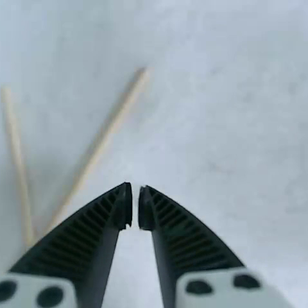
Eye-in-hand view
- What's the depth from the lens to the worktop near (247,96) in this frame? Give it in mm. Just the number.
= 188
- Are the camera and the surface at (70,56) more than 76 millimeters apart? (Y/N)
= Y
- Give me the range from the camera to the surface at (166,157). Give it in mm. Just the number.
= 183
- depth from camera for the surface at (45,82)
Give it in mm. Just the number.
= 175
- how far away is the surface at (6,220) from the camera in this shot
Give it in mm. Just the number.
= 173
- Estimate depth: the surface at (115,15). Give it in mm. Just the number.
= 179
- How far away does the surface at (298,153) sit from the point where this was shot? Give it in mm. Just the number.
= 191
